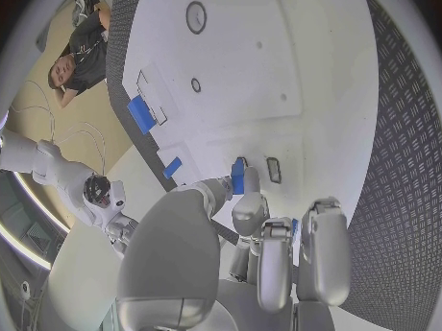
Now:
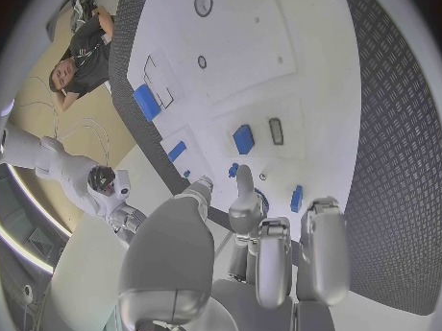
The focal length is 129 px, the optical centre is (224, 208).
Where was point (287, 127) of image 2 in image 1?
[286, 168]
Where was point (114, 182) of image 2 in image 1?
[110, 193]
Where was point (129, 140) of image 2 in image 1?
[125, 140]
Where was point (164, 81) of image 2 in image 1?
[157, 99]
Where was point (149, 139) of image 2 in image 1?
[146, 145]
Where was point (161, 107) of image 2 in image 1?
[156, 123]
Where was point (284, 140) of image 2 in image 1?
[282, 180]
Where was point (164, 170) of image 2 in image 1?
[162, 177]
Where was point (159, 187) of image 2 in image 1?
[158, 187]
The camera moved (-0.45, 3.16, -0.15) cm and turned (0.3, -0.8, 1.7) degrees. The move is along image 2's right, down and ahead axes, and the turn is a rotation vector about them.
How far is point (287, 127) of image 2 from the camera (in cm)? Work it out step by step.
Same point in image 1: (286, 168)
Lens distortion: too large to triangulate
Estimated depth: about 10.2 cm
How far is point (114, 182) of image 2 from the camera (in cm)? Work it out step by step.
Same point in image 1: (110, 193)
Lens distortion: too large to triangulate
Estimated depth: about 23.5 cm
